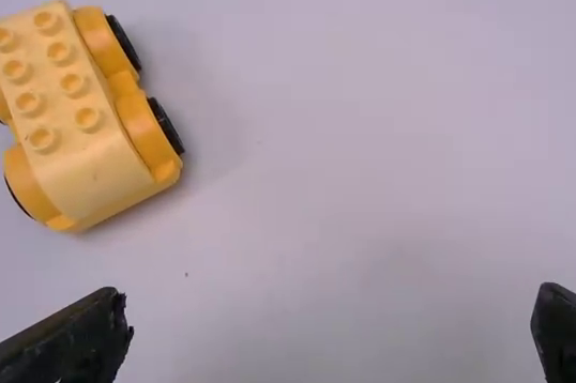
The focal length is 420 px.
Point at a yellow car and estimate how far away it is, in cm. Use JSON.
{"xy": [74, 113], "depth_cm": 14.6}
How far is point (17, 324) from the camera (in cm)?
15.9
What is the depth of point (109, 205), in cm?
15.6
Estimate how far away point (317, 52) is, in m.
0.209
